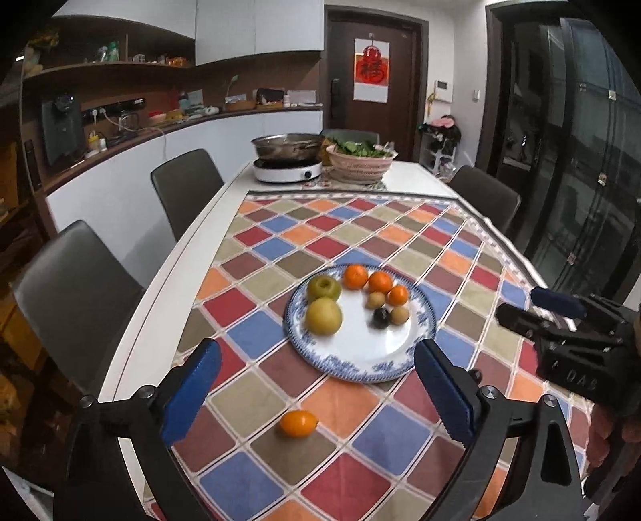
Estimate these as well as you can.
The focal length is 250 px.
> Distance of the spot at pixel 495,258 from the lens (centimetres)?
About 48 centimetres
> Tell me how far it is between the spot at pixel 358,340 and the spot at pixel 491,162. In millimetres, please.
About 2061 millimetres
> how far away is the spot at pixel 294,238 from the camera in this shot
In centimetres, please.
About 52 centimetres
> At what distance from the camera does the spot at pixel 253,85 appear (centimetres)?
About 162 centimetres
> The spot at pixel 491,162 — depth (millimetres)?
About 1498 millimetres
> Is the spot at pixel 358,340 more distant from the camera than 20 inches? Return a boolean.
False
